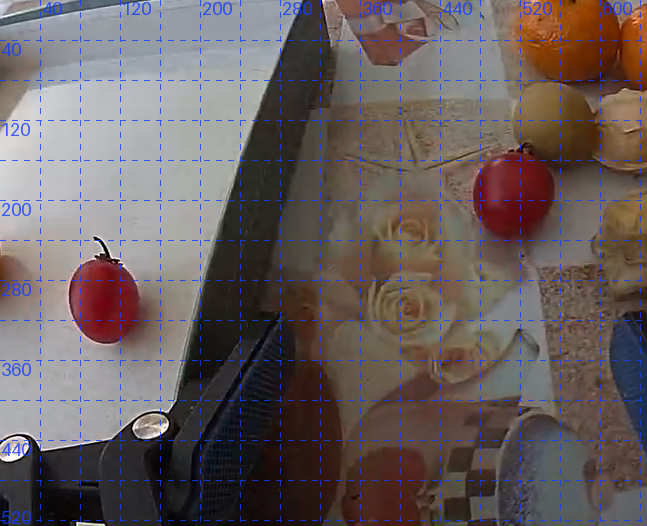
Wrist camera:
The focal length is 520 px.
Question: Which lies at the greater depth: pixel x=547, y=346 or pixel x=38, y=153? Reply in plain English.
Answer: Pixel x=38, y=153.

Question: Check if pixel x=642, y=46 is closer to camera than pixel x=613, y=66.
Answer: Yes

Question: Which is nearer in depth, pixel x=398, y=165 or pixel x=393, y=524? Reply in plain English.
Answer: Pixel x=393, y=524 is nearer the lens.

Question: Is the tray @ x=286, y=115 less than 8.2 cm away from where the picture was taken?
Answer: No

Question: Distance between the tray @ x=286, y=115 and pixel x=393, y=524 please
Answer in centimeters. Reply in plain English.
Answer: Approximately 12.0 cm.

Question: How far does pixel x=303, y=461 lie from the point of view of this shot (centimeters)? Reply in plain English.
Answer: The camera is 12.8 cm from pixel x=303, y=461.

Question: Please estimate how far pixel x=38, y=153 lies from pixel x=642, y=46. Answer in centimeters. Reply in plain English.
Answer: I'd say 24.2 cm.

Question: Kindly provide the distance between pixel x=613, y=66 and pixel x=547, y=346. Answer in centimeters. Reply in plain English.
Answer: It comes to 11.1 cm.

